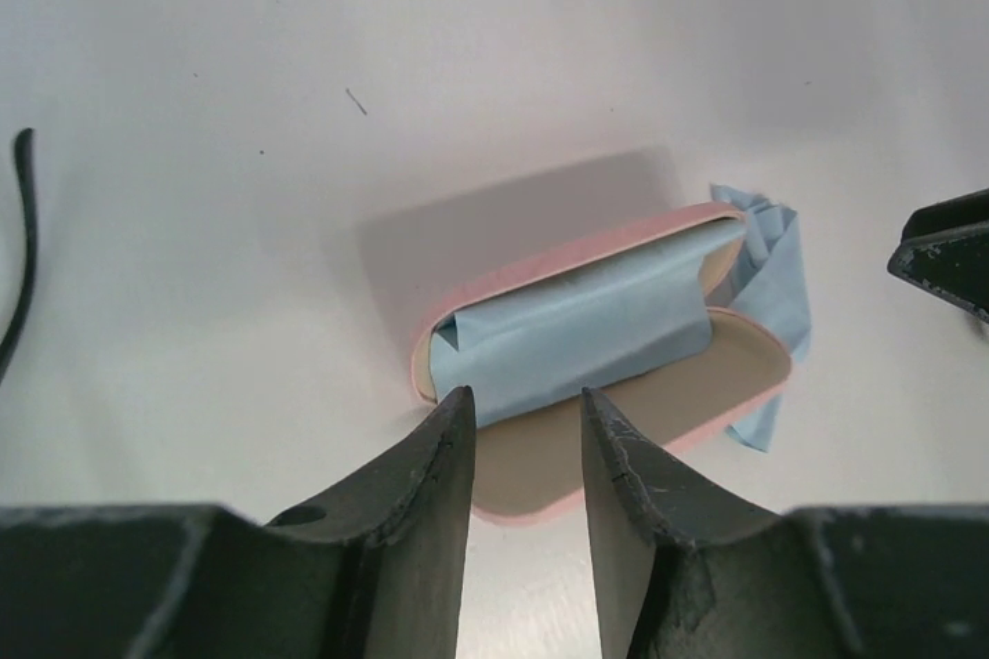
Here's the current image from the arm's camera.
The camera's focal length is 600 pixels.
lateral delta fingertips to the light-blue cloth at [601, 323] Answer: 32 millimetres right, more or less.
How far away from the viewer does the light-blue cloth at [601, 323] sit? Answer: That's 266 millimetres.
